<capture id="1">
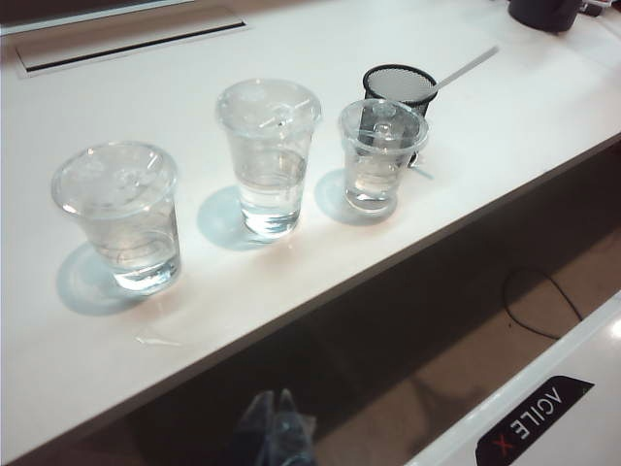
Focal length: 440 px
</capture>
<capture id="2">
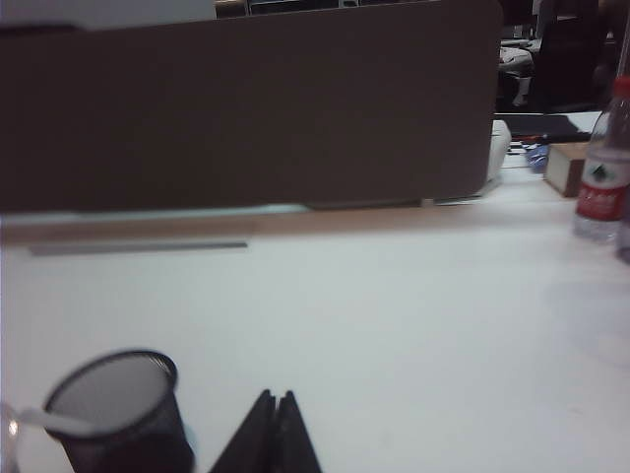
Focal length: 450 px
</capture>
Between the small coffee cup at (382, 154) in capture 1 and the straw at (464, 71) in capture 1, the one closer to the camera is the small coffee cup.
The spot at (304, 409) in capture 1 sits 1097 millimetres from the camera.
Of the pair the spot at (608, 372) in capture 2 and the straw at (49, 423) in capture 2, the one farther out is the spot at (608, 372) in capture 2.
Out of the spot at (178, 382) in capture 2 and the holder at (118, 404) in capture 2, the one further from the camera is the spot at (178, 382) in capture 2.
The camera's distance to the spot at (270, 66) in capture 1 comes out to 743 millimetres.
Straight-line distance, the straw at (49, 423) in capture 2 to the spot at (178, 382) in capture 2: 166 millimetres.
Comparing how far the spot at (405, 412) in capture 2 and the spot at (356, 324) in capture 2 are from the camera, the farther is the spot at (356, 324) in capture 2.
